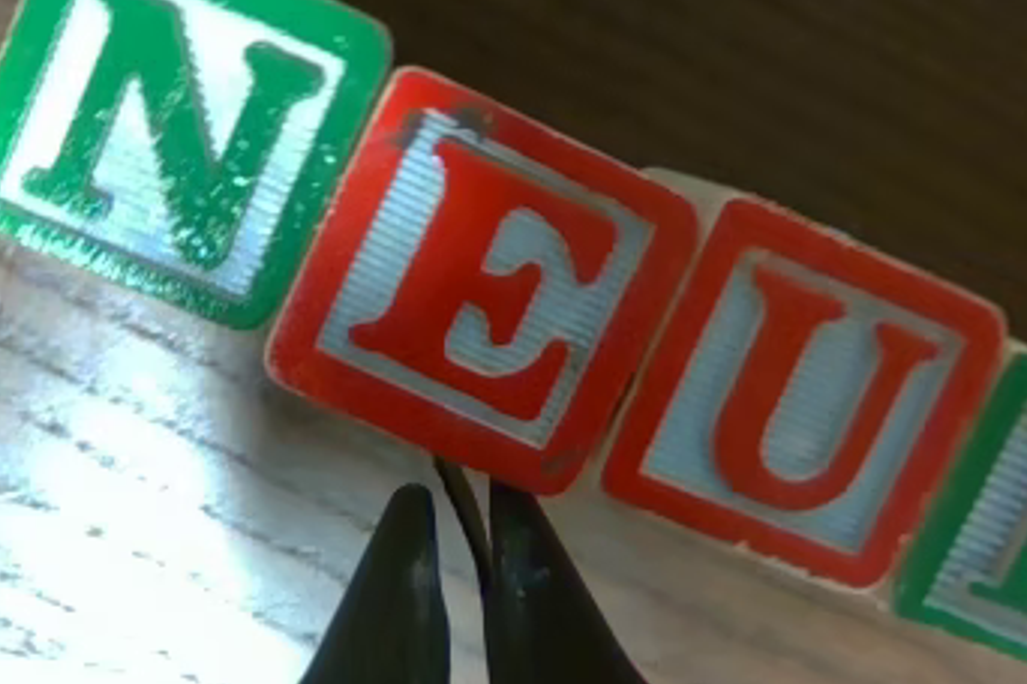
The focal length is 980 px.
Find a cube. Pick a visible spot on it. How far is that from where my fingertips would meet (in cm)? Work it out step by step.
Where the fingertips would meet: at (432, 569), depth ≈ 9.5 cm
Cube: at (187, 76), depth ≈ 8.1 cm
Forward = object depth - fingertip depth = 8.1 - 9.5 = -1.4 cm
Right of the fingertips ≈ -2.0 cm
Down from the fingertips ≈ -4.6 cm
Distance = √(forward² + right² + down²) = √((-1.4)² + (-2.0)² + (-4.6)²) = 5.2 cm
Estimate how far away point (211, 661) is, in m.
0.119
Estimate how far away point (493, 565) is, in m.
0.076
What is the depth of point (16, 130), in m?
0.081
